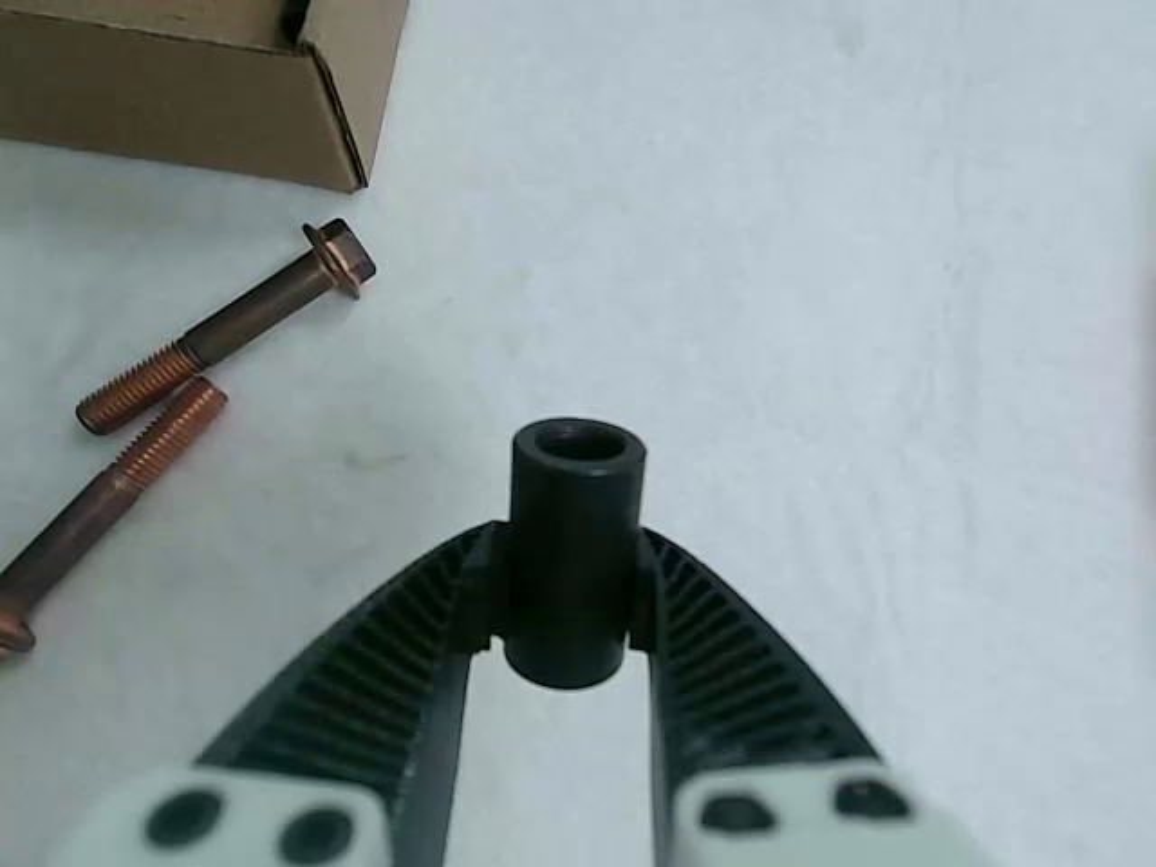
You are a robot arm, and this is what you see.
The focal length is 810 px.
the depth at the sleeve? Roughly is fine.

That's 0.12 m.

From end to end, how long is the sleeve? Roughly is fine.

It's about 0.04 m long.

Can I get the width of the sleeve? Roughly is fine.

roughly 0.02 m

